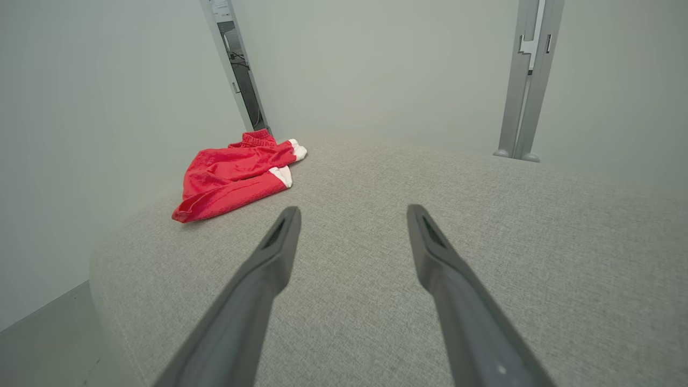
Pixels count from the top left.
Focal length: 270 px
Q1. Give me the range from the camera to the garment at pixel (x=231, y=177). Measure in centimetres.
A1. about 43 centimetres

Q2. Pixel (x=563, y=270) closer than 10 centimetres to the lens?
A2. no

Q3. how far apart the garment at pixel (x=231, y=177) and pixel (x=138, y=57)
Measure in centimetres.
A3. about 60 centimetres

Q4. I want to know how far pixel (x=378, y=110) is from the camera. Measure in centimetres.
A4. about 86 centimetres

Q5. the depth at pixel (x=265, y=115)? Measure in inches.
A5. about 50 inches

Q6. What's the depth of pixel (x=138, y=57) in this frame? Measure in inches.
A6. about 28 inches

